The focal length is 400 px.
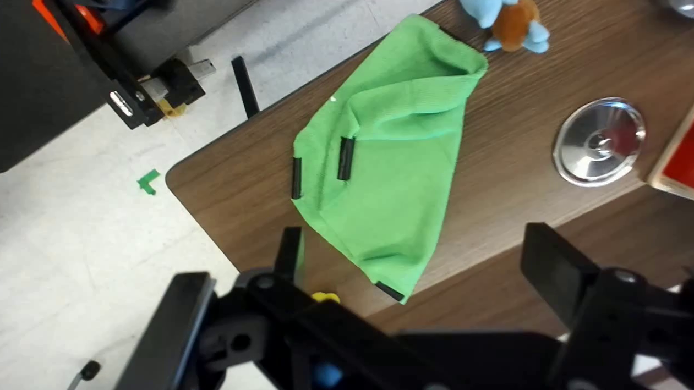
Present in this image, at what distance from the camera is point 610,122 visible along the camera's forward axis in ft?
1.322

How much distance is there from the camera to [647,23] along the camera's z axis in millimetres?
373

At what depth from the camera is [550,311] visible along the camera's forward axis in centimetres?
51.0

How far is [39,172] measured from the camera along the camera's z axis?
121.5cm

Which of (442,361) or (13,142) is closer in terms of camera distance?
(442,361)

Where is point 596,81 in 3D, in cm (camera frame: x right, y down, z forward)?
(24.4, -11.1, 39.3)

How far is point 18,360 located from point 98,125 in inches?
41.39

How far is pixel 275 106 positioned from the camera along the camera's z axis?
0.408 metres

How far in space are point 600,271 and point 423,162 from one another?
303 millimetres

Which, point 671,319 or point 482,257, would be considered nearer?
point 671,319

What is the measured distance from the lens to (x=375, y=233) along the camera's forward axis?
0.460 metres

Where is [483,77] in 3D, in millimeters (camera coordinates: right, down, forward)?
(131, -113, 389)

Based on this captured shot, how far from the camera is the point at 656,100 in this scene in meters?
0.401

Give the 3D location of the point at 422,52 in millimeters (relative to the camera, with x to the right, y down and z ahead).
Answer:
(68, -129, 364)

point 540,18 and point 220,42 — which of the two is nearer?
point 540,18

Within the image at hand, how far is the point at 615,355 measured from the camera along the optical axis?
0.078 metres

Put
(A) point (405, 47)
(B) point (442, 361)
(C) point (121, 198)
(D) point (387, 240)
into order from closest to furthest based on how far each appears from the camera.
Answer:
(B) point (442, 361) → (A) point (405, 47) → (D) point (387, 240) → (C) point (121, 198)

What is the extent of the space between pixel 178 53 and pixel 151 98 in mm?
42

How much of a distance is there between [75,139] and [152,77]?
1050 mm

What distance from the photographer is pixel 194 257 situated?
53.91 inches

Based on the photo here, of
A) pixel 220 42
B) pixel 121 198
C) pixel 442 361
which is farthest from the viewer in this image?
pixel 121 198

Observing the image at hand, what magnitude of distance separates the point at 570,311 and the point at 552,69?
33.0 cm

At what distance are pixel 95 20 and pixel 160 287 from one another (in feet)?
4.298
